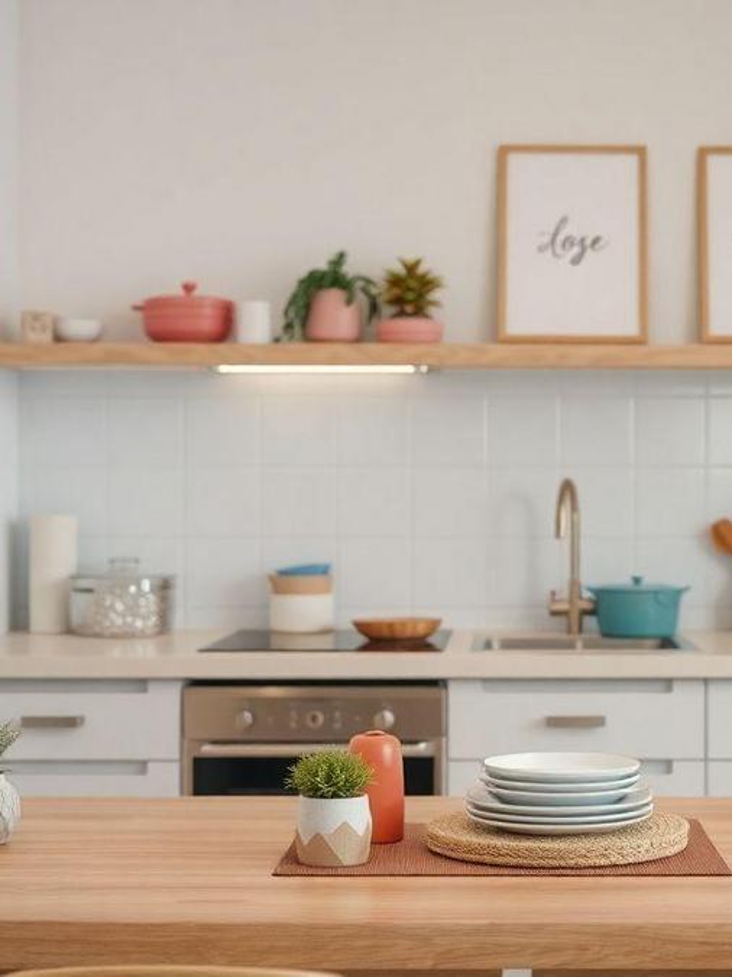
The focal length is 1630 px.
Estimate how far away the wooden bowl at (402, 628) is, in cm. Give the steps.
Edges: (353, 627), (441, 627)
Physical span ~ 21.5 cm
Span in pixels = 441 - 353 = 88 px
Depth = focal length * physical span / span in pixels = 1630 * 21.5 / 88 = 398.2 cm
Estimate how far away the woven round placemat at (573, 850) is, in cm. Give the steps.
Edges: (421, 838), (689, 838)
Physical span ~ 33.8 cm
Span in pixels = 689 - 421 = 268 px
Depth = focal length * physical span / span in pixels = 1630 * 33.8 / 268 = 205.6 cm
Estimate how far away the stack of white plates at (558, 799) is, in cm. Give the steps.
Edges: (465, 793), (653, 794)
Physical span ~ 24.2 cm
Span in pixels = sqrt((653 - 465)**2 + (794 - 793)**2) = 188 px
Depth = focal length * physical span / span in pixels = 1630 * 24.2 / 188 = 209.8 cm
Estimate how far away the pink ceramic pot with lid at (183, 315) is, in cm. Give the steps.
Edges: (134, 310), (234, 310)
Physical span ~ 25.4 cm
Span in pixels = 234 - 134 = 100 px
Depth = focal length * physical span / span in pixels = 1630 * 25.4 / 100 = 414.0 cm
